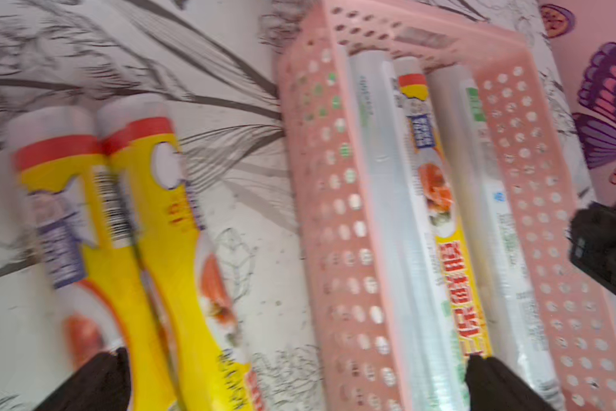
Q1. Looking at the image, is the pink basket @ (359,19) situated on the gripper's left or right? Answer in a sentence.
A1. The side of the gripper that the pink basket is on is the right.

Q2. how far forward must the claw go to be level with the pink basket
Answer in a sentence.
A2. Ignoring sideways offset, the pink basket is ahead of the fingertips along the gripper's pointing direction by 22.0 centimeters.

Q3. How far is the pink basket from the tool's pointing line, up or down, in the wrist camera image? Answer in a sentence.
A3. The end-effector-frame vertical offset from the gripper line to the pink basket comes out to 4.2 centimeters up.

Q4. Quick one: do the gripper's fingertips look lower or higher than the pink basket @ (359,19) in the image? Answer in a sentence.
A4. The gripper's fingertips are lower in the image.

